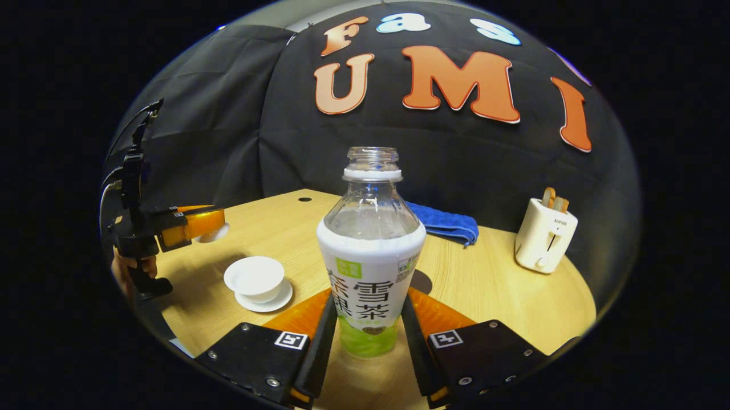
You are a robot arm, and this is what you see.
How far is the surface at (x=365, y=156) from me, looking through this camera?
8.6cm
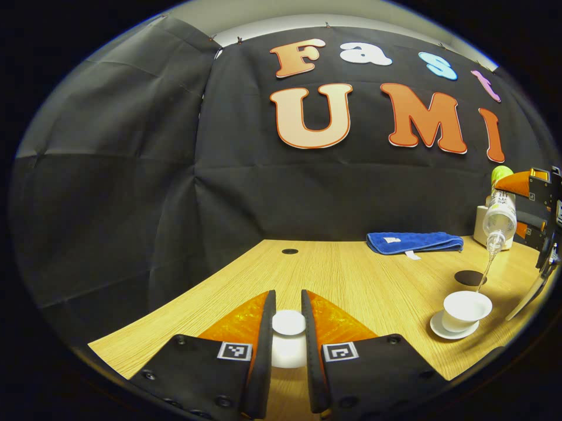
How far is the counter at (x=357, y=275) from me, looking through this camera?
41.4cm
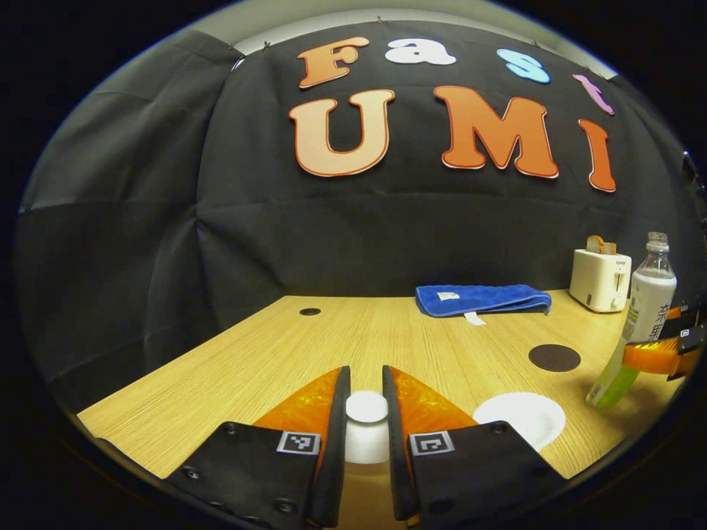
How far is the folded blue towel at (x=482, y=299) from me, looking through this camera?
54.4cm
